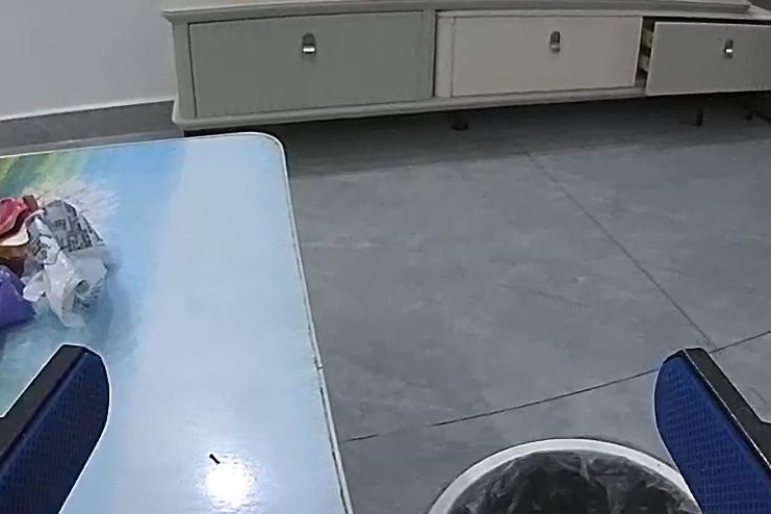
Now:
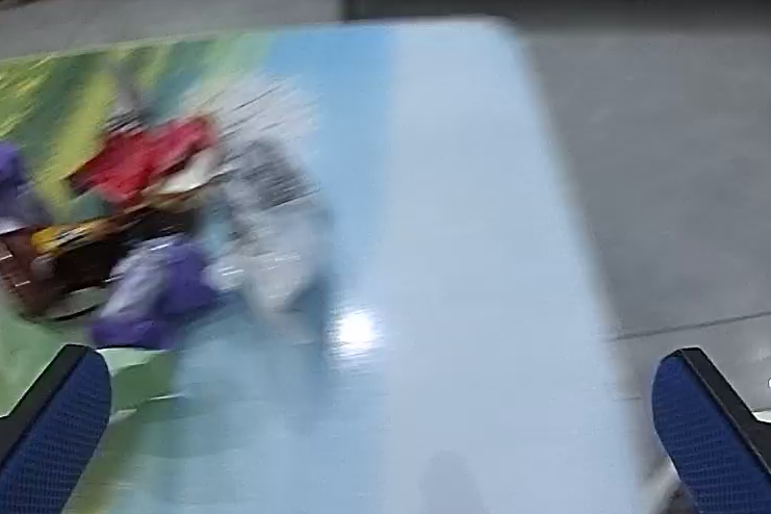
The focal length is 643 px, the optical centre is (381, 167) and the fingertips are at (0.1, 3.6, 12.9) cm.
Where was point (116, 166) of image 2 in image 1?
out of view
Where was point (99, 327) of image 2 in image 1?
out of view
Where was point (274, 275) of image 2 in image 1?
[67, 294]
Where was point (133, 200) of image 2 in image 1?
out of view
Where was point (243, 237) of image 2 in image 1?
[46, 267]
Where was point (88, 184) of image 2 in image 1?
out of view
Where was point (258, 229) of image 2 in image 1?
[57, 262]
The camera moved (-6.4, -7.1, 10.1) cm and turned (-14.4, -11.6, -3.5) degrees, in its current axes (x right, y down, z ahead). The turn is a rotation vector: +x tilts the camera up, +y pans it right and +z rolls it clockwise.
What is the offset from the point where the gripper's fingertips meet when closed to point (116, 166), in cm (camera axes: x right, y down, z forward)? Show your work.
In image 1: out of view, so can't triangulate
Depth by eye ~ 33.6 cm
Right of the camera ~ -14.8 cm
Down from the camera ~ 0.0 cm
Offset = (right, down, depth) - fingertips = (-14.8, 0.0, 33.6) - (0.1, 3.6, 12.9) = (-14.9, -3.6, 20.7) cm
If I closed now, would that point be between the fingertips? no
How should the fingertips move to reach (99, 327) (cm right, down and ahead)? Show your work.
In image 1: out of view, so can't triangulate
Depth by eye ~ 24.5 cm
Right of the camera ~ -11.8 cm
Down from the camera ~ 6.7 cm
Offset = (right, down, depth) - fingertips = (-11.8, 6.7, 24.5) - (0.1, 3.6, 12.9) = (-11.9, 3.1, 11.6) cm
If I closed now, would that point be between the fingertips? no
